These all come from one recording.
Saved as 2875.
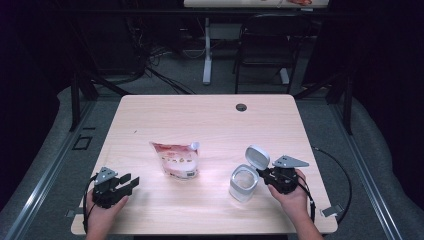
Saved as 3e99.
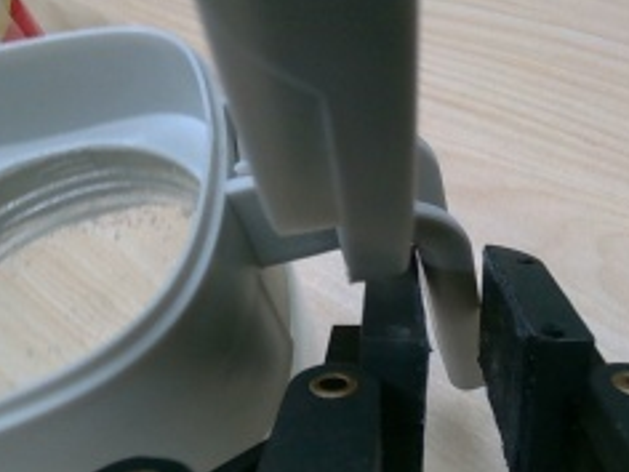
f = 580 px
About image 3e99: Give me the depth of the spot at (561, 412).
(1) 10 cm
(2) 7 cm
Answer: (2)
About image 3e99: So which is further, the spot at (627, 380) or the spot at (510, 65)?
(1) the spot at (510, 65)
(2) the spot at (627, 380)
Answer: (1)
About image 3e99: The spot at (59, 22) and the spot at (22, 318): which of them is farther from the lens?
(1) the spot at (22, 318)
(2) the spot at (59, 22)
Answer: (2)
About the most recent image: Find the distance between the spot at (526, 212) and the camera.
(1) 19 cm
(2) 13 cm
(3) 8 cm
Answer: (1)
